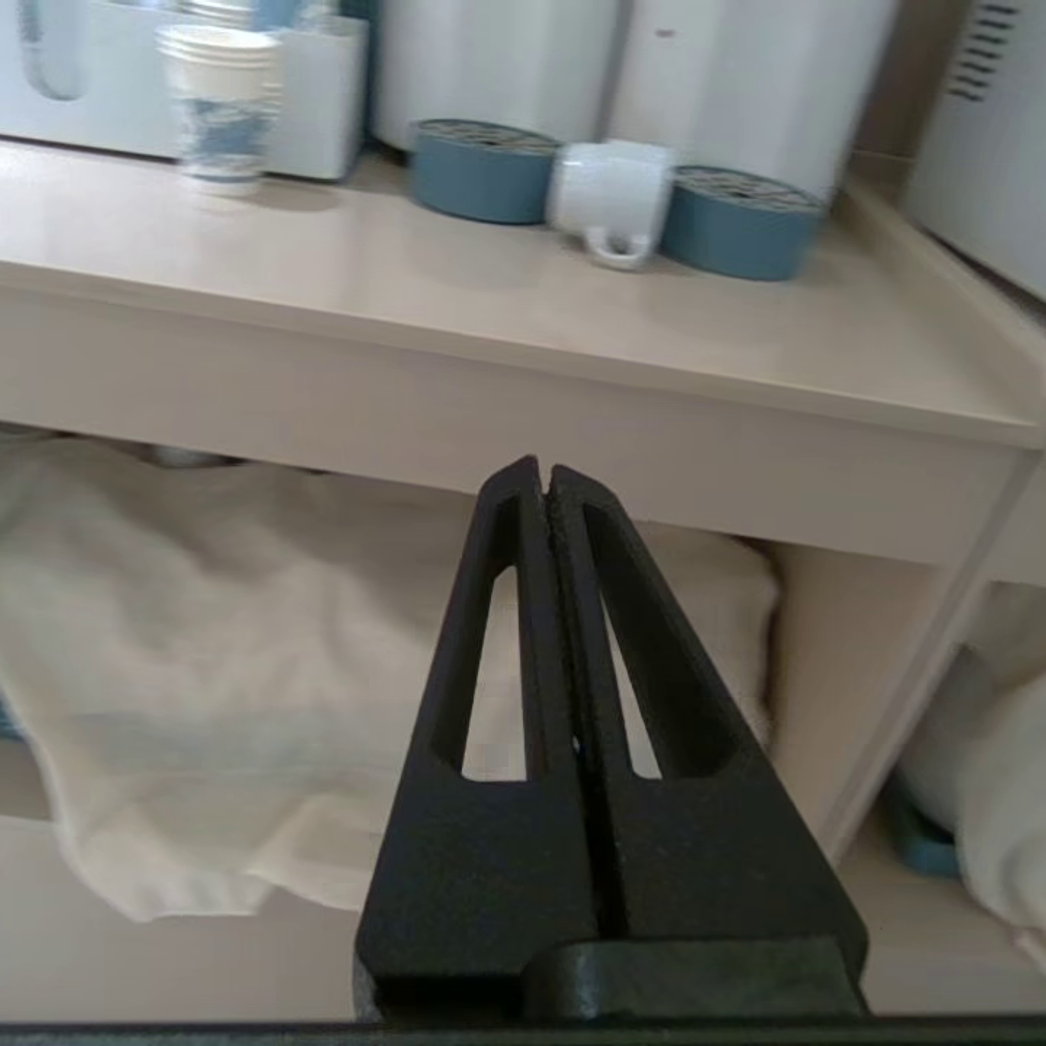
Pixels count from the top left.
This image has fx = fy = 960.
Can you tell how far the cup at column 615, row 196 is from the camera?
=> 25 in
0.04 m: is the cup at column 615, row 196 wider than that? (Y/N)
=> Y
